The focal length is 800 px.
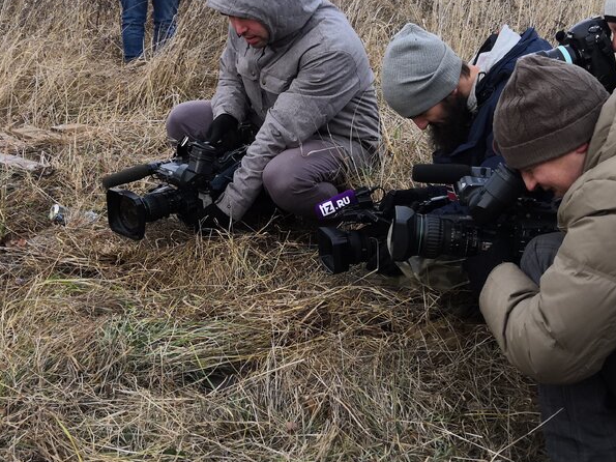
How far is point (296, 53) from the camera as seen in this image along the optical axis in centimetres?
305

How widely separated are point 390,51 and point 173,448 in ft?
4.51

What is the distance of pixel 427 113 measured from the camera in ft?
8.60

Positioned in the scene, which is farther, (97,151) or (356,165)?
(97,151)

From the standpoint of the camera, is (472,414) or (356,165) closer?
(472,414)

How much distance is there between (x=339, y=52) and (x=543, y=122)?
1.46 metres

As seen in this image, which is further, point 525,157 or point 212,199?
point 212,199

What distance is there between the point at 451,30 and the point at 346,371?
3676 millimetres

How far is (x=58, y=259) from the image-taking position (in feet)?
9.87

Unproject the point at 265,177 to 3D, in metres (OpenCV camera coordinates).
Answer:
(-0.16, -0.20, 2.99)

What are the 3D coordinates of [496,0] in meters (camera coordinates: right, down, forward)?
(1.30, -1.60, 5.59)

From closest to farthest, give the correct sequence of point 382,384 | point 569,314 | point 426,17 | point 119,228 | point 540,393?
point 569,314, point 540,393, point 382,384, point 119,228, point 426,17

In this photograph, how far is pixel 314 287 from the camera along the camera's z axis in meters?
2.82

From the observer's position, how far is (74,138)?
4.05 meters

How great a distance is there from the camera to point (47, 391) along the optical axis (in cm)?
222

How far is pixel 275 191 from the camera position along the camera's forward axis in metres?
2.96

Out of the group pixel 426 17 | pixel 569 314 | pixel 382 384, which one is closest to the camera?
pixel 569 314

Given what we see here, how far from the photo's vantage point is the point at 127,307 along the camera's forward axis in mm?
2677

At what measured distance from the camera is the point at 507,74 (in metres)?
2.55

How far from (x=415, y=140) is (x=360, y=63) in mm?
909

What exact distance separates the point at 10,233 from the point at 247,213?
1.00m

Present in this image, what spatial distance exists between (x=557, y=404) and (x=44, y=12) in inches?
194

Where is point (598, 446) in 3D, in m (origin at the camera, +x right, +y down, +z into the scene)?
(0.64, 0.47, 1.82)
